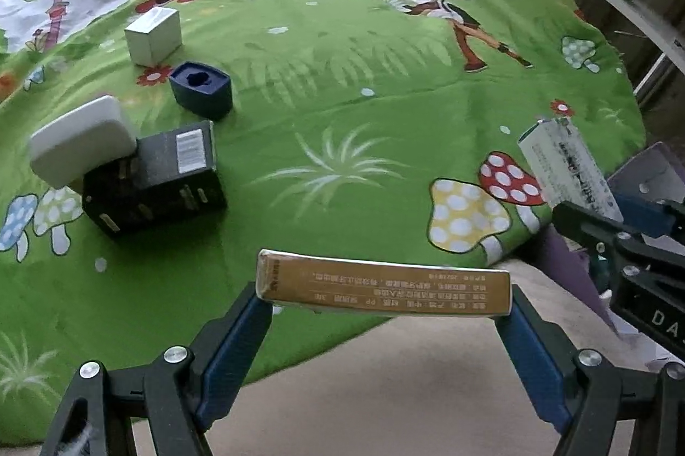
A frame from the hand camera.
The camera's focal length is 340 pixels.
Rotate the picture 90 degrees clockwise: which edge, bottom or top, is the small white box at (x=154, y=36) now closer to? Return JSON. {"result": "top"}
Is the left half of the image free of the small white box at (x=154, y=36)? Return JSON. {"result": "no"}
